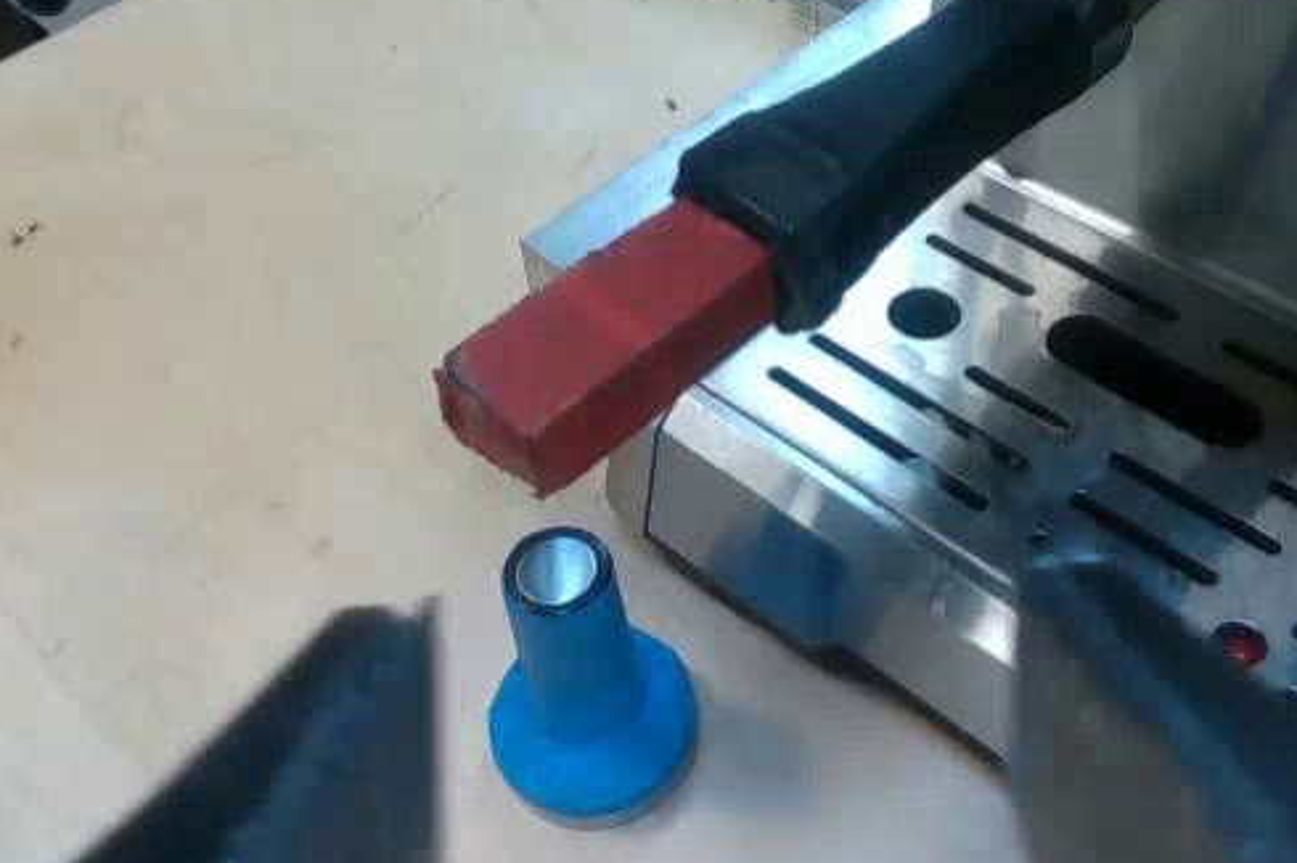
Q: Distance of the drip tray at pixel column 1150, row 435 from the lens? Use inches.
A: Approximately 15.0in
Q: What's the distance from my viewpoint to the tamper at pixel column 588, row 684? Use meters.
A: Approximately 0.364m
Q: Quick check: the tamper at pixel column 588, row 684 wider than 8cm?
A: No
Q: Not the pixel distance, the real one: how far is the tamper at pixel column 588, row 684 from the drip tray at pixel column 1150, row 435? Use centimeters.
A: Approximately 14.3cm
